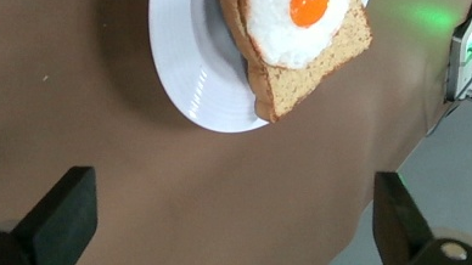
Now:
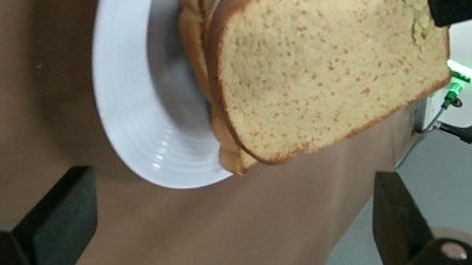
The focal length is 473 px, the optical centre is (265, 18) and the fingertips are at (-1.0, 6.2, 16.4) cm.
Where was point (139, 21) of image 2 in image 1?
out of view
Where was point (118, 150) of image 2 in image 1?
[172, 93]
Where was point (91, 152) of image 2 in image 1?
[151, 98]
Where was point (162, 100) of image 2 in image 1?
[206, 54]
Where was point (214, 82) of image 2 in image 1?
[249, 41]
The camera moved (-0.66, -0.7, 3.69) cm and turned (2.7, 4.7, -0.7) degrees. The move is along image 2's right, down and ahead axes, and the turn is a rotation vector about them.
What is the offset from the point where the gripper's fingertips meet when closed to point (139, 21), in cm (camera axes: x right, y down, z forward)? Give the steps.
Same point in image 1: out of view, so can't triangulate
Depth by eye: about 20.2 cm
Right of the camera = (x - centre x) * depth / focal length = (139 - 265) * 20.2 / 473 = -5.4 cm
Down from the camera = (y - centre y) * depth / focal length = (21 - 18) * 20.2 / 473 = 0.1 cm
From the fingertips = (right, down, depth) - fingertips = (-5.4, 0.1, 20.2) - (-1.0, 6.2, 16.4) = (-4.4, -6.1, 3.8) cm
Would closing now pinch that exact spot? no
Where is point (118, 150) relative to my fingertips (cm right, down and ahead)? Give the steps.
Same point in image 1: (172, 93)
Lens distortion: small
With the camera's turn undone = (172, 93) rotated by (-2.7, -4.7, 0.7) degrees = (129, 116)
Disparity in y = 116 - 150 = -34 px
Pixels from centre = 116 - 18 = 98 px
Depth = (focal length * move down - pixels from centre * move ahead) / disparity = (473 * (-0.7) - 98 * 3.69) / (-34) = (-331.1 - 361.62) / (-34) = -692.72 / (-34) = 20.4 cm
Right of the camera = (x - centre x) * depth / focal length = (118 - 265) * 20.4 / 473 = -6.3 cm
Down from the camera = (y - centre y) * depth / focal length = (150 - 18) * 20.4 / 473 = 5.7 cm
From the fingertips = (right, down, depth) - fingertips = (-6.3, 5.7, 20.4) - (-1.0, 6.2, 16.4) = (-5.3, -0.5, 4.0) cm
Would closing now pinch that exact spot? no
